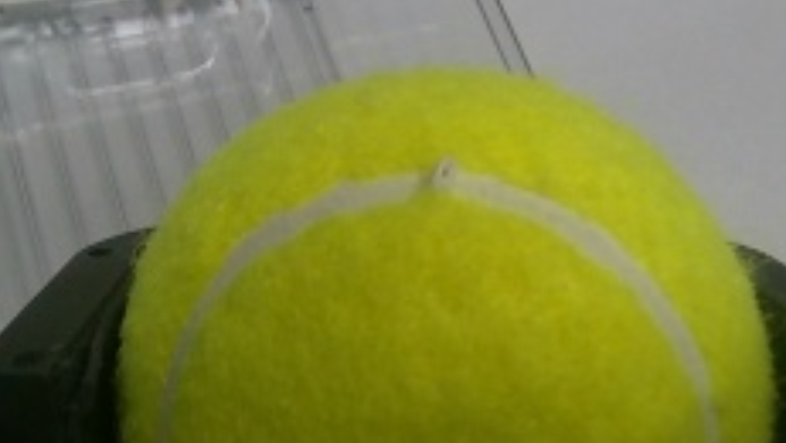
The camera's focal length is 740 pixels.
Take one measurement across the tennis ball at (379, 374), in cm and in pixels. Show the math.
Physical size ≈ 6.3 cm
Opposite edges: (120, 374), (767, 374)
Size in pixels = 767 − 120 = 647 px
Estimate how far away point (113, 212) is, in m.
0.187
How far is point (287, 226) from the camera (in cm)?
6.4
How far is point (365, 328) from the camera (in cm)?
6.1
